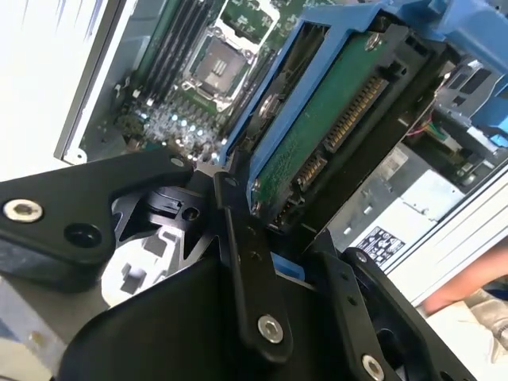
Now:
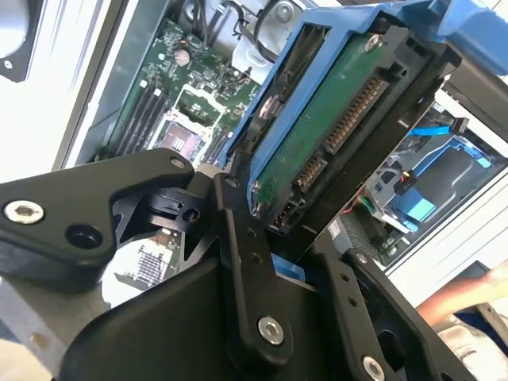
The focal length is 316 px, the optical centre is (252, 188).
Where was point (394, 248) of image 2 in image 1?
[471, 176]
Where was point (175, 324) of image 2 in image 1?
on the gripper
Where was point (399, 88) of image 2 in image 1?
moved
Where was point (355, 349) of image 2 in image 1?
on the gripper
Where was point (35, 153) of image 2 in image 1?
[55, 82]
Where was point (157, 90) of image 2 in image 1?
out of view
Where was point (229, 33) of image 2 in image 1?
out of view
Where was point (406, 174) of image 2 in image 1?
out of view
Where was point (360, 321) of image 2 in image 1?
on the gripper
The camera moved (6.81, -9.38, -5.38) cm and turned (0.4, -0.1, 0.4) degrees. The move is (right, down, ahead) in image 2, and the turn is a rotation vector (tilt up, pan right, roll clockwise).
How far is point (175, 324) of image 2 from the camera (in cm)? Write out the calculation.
In image 1: it moves with the camera, so can't triangulate
Depth ≈ 6.5 cm
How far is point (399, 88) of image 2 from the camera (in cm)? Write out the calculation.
In image 1: it moved, so can't triangulate
Depth ≈ 8.6 cm
